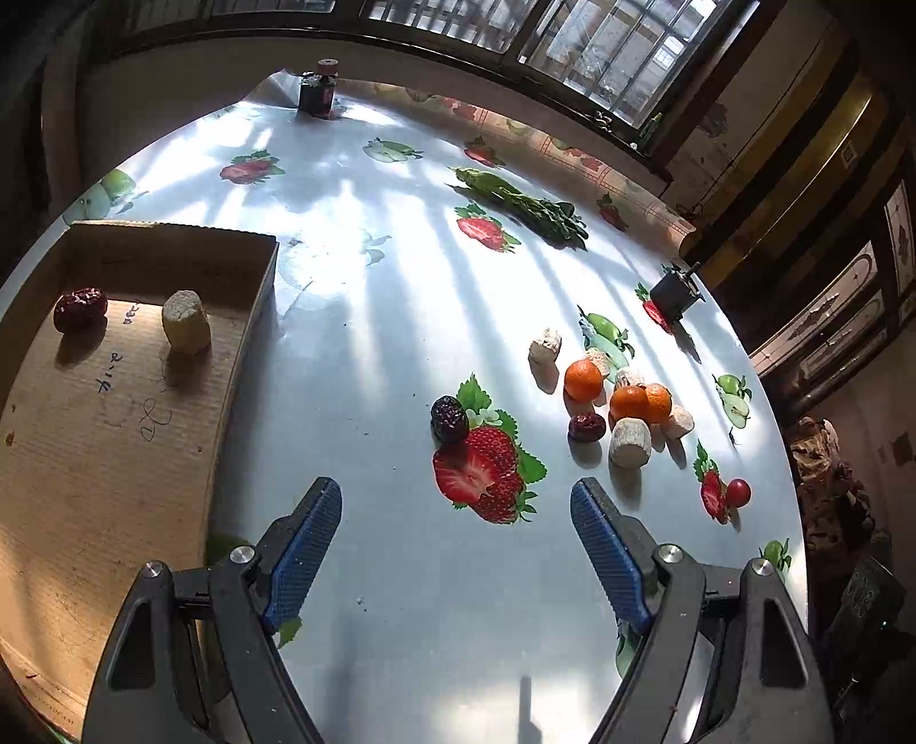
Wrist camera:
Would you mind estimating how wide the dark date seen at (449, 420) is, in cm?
2.0 cm
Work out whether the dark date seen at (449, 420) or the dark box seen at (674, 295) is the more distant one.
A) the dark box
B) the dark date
A
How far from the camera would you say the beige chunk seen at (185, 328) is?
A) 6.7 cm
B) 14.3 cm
B
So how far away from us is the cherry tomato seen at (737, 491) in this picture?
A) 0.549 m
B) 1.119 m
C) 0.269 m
C
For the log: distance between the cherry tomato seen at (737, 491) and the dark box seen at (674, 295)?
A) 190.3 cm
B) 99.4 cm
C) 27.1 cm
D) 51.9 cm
C
